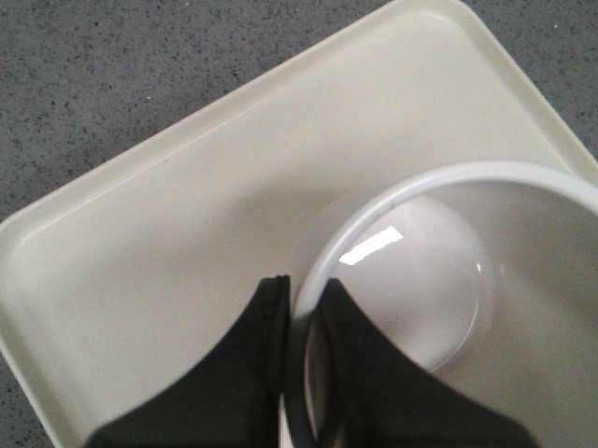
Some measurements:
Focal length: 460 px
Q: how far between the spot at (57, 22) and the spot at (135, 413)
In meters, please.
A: About 0.260 m.
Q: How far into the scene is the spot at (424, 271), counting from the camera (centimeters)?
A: About 17.3 cm.
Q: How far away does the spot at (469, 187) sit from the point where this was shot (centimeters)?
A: About 12.8 cm.
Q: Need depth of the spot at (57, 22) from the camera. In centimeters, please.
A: About 25.9 cm.
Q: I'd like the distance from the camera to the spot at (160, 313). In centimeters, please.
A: About 22.6 cm.
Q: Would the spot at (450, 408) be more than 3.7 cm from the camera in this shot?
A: Yes.
